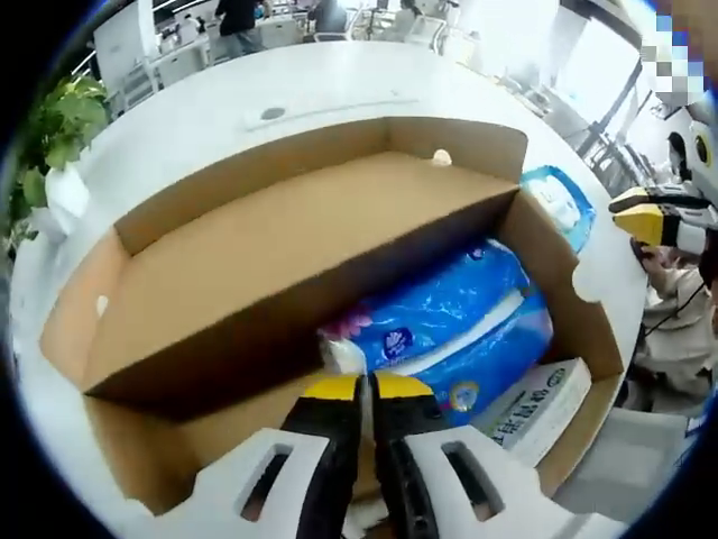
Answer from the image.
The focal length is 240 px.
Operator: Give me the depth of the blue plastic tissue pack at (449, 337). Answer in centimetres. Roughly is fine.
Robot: 12
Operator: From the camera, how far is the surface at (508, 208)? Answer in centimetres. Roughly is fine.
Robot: 13
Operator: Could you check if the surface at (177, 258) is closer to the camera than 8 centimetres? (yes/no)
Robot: No.
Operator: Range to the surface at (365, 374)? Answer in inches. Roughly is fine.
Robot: 5
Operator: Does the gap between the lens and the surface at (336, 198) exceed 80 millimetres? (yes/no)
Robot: Yes.
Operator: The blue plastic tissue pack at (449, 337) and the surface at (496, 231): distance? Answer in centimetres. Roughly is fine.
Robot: 8
